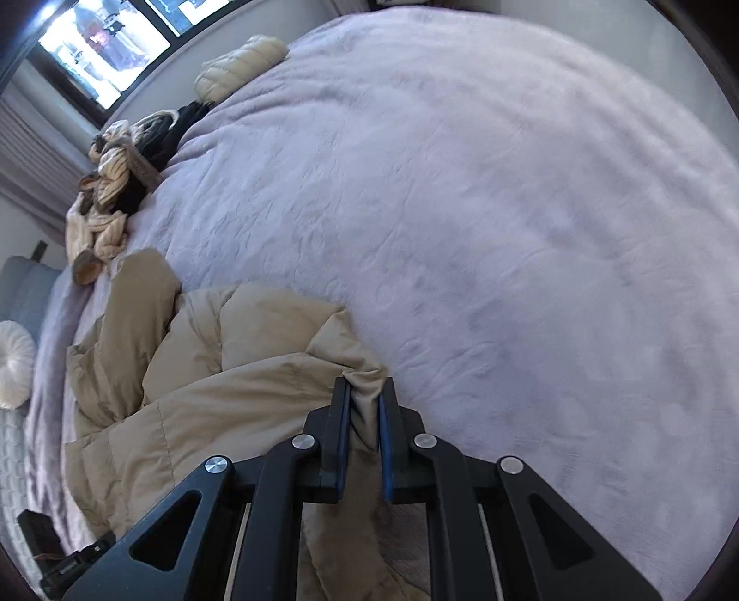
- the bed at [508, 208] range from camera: 6 inches
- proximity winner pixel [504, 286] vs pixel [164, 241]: pixel [504, 286]
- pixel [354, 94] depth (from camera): 11 inches
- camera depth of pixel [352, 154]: 9 inches
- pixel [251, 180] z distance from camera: 11 inches
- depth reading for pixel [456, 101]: 8 inches
